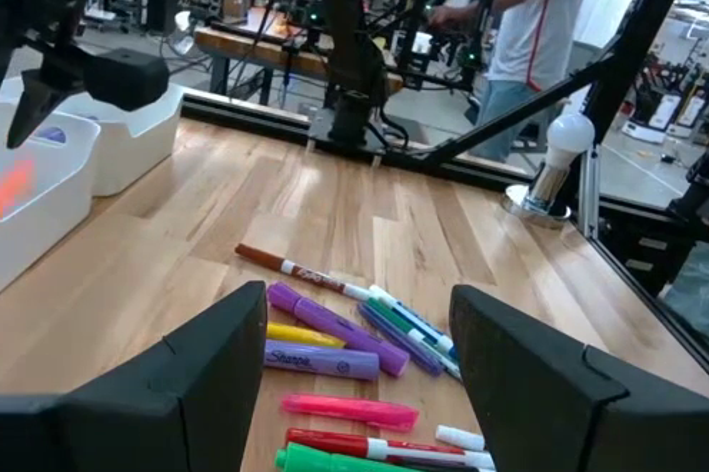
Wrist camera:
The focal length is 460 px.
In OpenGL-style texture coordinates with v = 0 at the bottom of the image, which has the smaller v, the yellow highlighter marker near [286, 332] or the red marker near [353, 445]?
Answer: The red marker
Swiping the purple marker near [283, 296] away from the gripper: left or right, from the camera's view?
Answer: Left
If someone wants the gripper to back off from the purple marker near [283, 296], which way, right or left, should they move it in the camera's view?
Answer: Right
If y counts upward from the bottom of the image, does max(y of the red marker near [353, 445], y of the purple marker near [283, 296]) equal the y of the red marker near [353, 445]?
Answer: No
